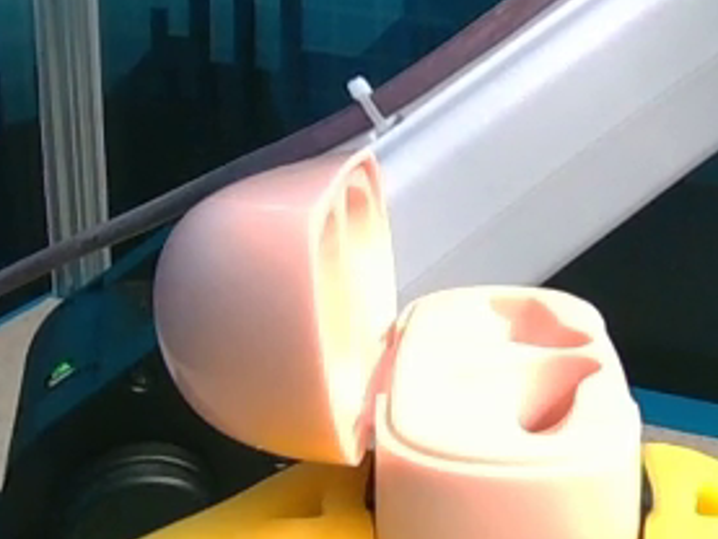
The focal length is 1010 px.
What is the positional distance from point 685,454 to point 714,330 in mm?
713

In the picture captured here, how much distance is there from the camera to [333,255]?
0.261 ft

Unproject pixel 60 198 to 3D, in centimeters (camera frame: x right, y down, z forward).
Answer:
(-26.4, -6.6, 94.5)

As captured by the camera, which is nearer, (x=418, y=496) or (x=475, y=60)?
(x=418, y=496)

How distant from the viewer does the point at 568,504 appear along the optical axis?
0.226 ft

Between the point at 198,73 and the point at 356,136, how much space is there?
2.149 ft

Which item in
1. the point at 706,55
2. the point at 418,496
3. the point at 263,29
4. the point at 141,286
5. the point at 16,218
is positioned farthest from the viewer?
the point at 16,218

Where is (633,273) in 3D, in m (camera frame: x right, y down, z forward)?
(0.212, 0.004, 0.766)

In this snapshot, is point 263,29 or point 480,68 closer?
point 480,68

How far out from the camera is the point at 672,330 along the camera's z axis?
76.9 cm

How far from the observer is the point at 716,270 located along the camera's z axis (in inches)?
28.98

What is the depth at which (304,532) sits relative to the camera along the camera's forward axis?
80 mm

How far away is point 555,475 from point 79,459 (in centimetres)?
18.0

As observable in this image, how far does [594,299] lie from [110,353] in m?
0.600

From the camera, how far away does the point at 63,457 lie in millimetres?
230

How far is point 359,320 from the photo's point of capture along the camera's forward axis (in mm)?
83

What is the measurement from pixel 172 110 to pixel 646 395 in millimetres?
467

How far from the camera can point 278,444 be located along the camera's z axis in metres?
0.080

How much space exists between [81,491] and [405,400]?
163 mm

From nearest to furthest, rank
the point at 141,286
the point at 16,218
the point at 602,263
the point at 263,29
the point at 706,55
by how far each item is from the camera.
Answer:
the point at 706,55 < the point at 141,286 < the point at 602,263 < the point at 263,29 < the point at 16,218

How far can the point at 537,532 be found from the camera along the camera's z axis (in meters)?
0.069

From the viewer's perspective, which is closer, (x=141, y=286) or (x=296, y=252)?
(x=296, y=252)

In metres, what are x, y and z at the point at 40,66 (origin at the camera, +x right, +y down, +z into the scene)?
(-0.274, -0.178, 0.900)
